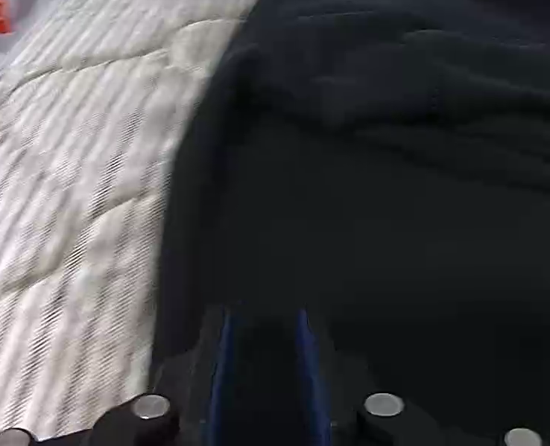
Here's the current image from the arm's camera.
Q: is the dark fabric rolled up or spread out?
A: It's spread out, with some wrinkles toward the top.
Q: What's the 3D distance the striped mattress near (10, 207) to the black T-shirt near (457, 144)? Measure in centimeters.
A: 20.8 cm
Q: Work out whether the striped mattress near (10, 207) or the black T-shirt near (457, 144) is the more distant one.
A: the black T-shirt
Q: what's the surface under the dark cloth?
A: A white, ribbed, quilted-looking fabric cover
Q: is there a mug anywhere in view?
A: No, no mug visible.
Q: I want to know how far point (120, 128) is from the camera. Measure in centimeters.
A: 20.9 cm
